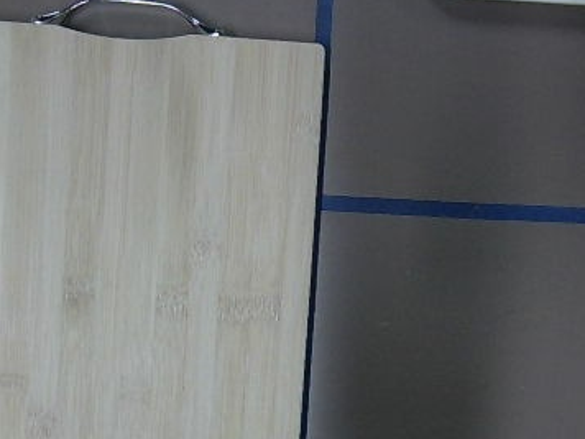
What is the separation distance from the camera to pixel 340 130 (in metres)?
0.47

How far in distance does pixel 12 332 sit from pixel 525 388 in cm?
31.9

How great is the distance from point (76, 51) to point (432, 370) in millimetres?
289

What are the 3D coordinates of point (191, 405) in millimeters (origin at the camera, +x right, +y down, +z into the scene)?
(-62, 114, 464)

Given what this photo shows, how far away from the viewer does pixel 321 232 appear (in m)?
0.47

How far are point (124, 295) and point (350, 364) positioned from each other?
0.480 ft

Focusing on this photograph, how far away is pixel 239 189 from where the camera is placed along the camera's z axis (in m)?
0.46

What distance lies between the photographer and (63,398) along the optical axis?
1.527 feet

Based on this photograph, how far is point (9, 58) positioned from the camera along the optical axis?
0.46 metres

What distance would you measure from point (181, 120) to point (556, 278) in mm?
248

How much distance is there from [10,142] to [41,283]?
0.282ft

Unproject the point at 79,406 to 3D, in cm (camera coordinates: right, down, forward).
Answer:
(-13.0, 11.5, 46.5)

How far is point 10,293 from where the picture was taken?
464 millimetres

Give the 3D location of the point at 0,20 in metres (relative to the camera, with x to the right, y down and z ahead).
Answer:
(-0.175, -0.119, 0.470)

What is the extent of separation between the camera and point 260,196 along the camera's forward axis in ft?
1.50

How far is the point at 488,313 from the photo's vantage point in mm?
471

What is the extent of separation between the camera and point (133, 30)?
0.47 meters

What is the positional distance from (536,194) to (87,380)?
29.7 centimetres
